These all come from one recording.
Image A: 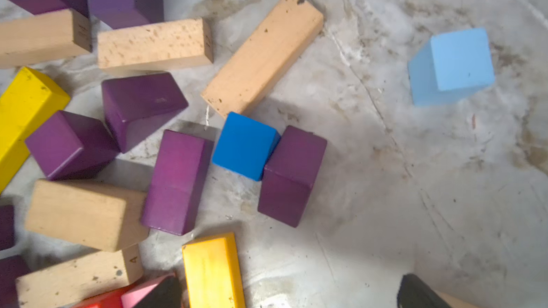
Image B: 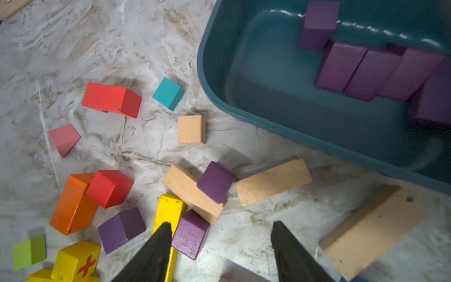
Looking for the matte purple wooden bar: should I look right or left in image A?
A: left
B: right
A
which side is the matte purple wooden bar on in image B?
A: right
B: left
A
